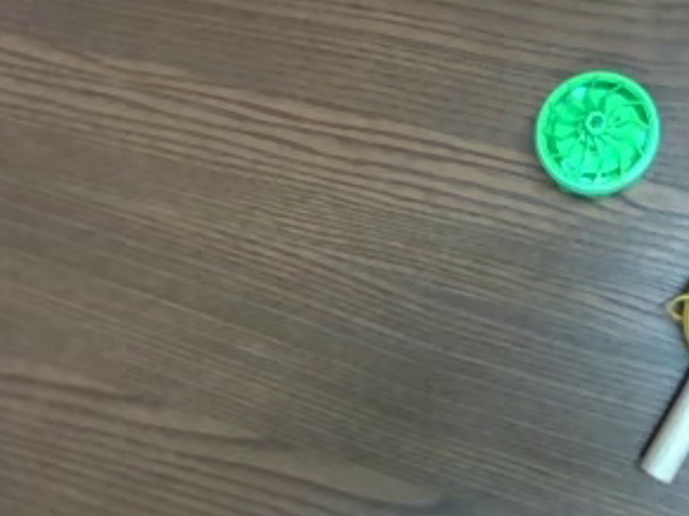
<question>I'm about to grab the round green toy. How wide is it in inches? No need to be exact.</question>
<answer>2</answer>
